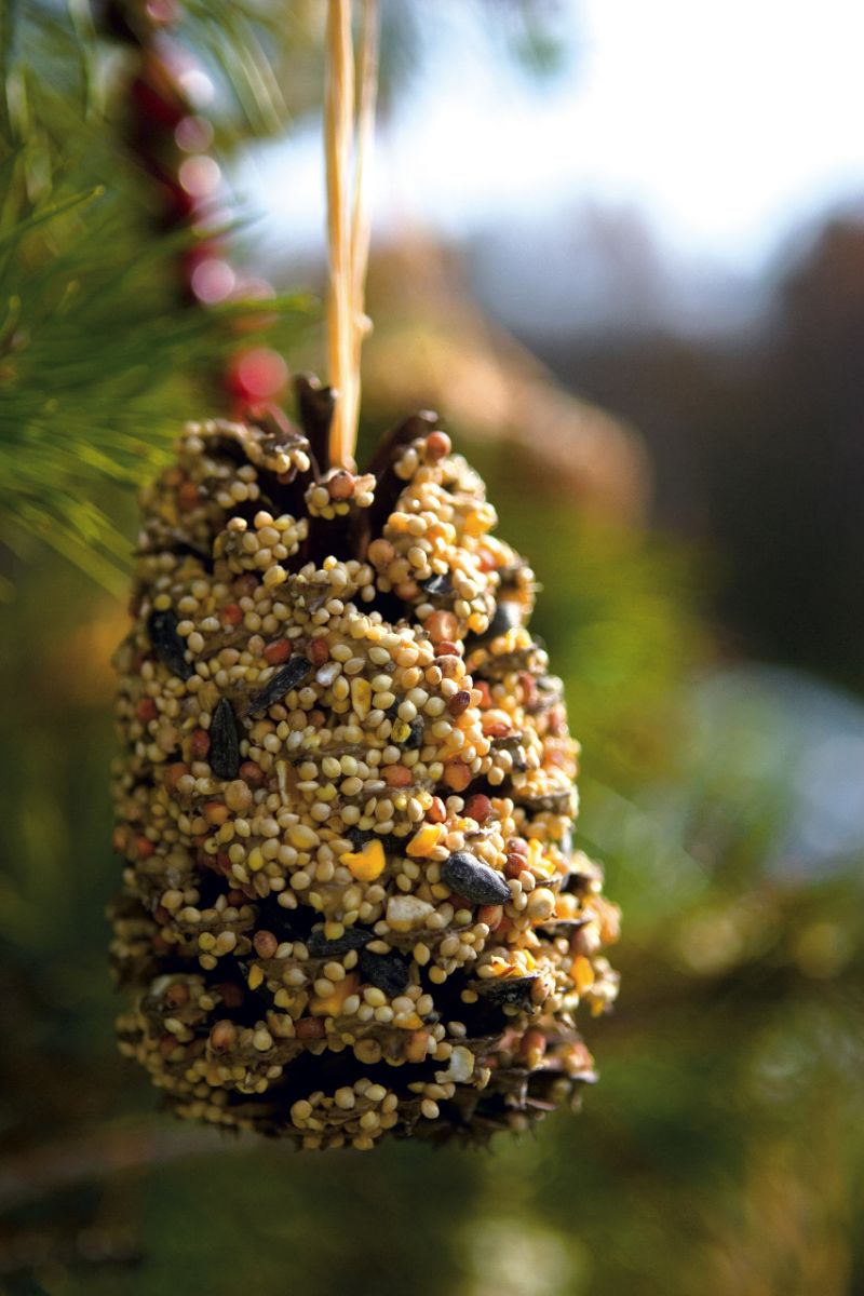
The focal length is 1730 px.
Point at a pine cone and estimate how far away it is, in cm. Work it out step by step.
Location: (346, 801)
Opposite edges: (299, 387), (397, 1133)
Span in pixels = sqrt((397 - 299)^2 + (1133 - 387)^2) = 752 px
Real span: about 9.6 cm
Depth = focal length * real span / span in pixels = 1730 * 9.6 / 752 = 22.1 cm
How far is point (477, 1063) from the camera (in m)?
0.215
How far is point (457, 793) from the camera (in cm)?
22.2
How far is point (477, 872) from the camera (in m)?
0.213
